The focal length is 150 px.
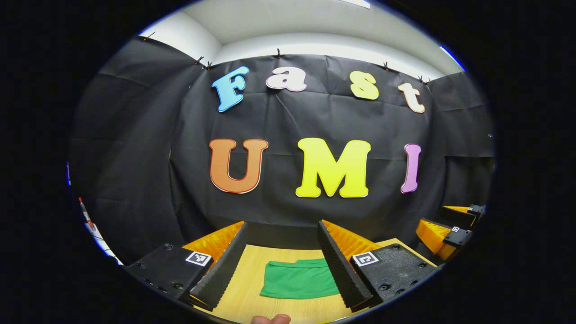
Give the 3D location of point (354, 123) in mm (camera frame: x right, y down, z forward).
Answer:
(322, -222, 601)

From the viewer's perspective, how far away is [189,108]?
681 millimetres

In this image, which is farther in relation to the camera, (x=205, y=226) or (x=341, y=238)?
(x=205, y=226)

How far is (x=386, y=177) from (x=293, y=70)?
80.7cm

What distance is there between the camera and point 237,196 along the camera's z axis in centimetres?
62.8

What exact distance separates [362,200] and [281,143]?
46.9cm

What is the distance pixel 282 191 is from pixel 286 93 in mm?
544

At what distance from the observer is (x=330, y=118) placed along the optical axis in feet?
2.016

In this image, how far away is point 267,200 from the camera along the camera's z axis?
2.009ft

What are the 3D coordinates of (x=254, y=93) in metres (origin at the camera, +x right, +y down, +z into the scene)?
(-0.171, -0.436, 0.673)

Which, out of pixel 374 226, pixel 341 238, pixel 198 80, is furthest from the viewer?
pixel 198 80

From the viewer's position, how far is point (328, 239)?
0.335 ft

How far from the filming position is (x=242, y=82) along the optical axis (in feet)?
2.232

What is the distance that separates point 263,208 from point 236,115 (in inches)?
21.49

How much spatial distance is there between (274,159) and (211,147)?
351mm

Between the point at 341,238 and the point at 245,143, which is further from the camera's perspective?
the point at 245,143

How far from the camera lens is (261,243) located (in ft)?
1.987

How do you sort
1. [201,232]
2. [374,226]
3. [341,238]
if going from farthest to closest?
[201,232]
[374,226]
[341,238]

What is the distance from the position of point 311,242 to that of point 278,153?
0.502 metres

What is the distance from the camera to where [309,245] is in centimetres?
58.2

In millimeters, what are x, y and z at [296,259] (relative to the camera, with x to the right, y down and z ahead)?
(47, 482, 516)

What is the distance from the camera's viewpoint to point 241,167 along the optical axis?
0.647 m
